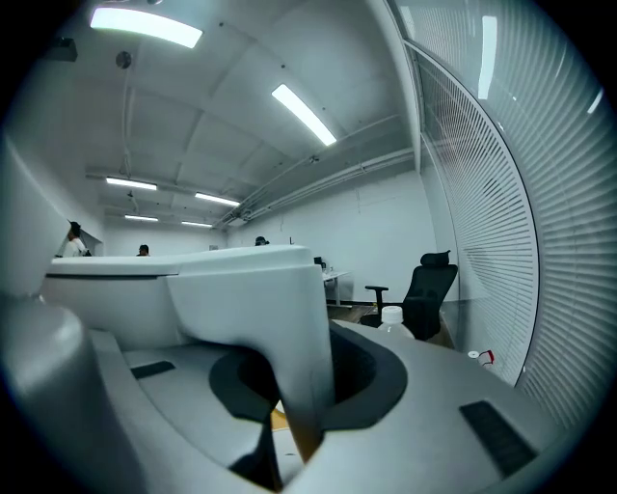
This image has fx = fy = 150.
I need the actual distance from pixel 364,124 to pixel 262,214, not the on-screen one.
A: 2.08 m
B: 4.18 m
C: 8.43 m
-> B: 4.18 m
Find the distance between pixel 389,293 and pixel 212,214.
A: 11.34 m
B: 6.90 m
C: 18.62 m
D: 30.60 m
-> B: 6.90 m
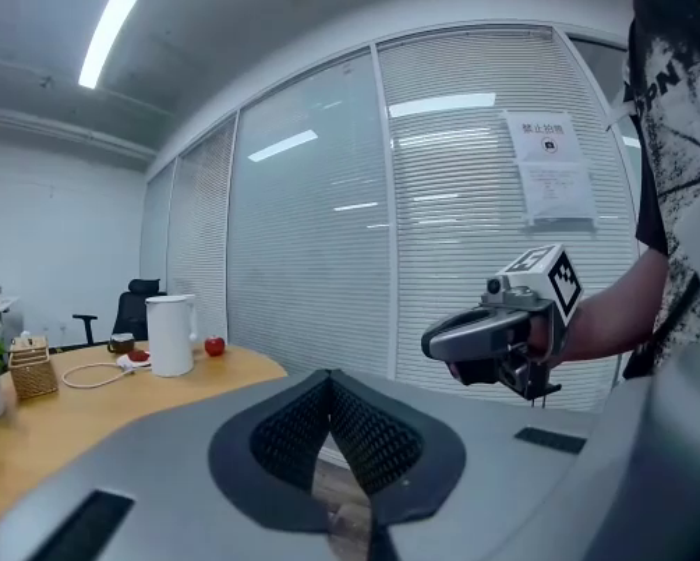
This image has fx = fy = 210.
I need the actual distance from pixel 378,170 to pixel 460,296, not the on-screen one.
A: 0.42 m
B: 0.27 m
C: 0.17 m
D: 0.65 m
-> D: 0.65 m
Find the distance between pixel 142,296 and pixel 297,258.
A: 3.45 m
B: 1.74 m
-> B: 1.74 m
